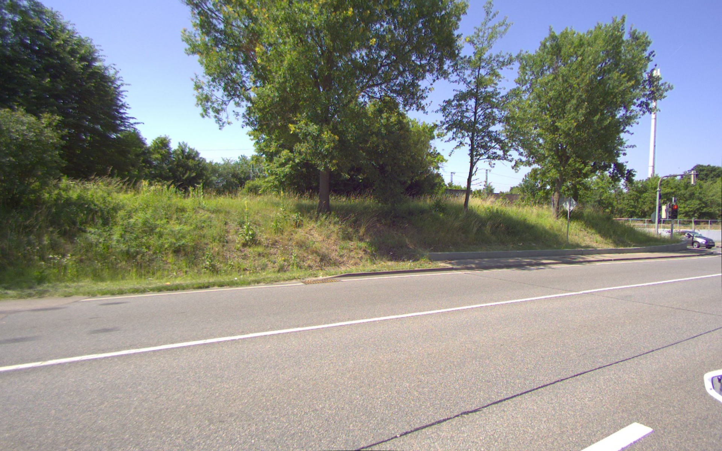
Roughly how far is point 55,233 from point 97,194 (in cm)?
211

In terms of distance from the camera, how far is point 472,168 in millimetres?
18940

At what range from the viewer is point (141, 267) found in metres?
10.7

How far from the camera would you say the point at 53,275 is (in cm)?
874

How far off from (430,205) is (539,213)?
9603 millimetres

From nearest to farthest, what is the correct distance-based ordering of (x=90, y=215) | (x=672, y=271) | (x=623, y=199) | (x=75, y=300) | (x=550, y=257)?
1. (x=75, y=300)
2. (x=90, y=215)
3. (x=672, y=271)
4. (x=550, y=257)
5. (x=623, y=199)

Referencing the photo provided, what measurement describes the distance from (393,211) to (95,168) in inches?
616

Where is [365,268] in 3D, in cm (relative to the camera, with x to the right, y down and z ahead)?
(4, 115, 1113)

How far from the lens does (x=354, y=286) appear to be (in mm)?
8918

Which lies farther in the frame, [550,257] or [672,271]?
[550,257]

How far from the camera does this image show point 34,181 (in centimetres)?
1241

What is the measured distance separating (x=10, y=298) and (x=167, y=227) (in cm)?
471

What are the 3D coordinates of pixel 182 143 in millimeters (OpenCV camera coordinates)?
(-25130, -11222, 51252)

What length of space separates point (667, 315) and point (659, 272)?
314 inches

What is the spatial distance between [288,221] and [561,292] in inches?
396

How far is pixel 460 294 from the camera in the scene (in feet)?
26.7

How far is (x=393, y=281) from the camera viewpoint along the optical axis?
32.2ft

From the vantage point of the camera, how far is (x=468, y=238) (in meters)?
17.7

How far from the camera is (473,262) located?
13.7m

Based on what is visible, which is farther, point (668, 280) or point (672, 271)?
point (672, 271)

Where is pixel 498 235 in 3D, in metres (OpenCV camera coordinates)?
(6.97, 0.35, 19.09)

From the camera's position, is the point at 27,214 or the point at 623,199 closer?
the point at 27,214

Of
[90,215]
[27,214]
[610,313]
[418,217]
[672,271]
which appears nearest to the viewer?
[610,313]
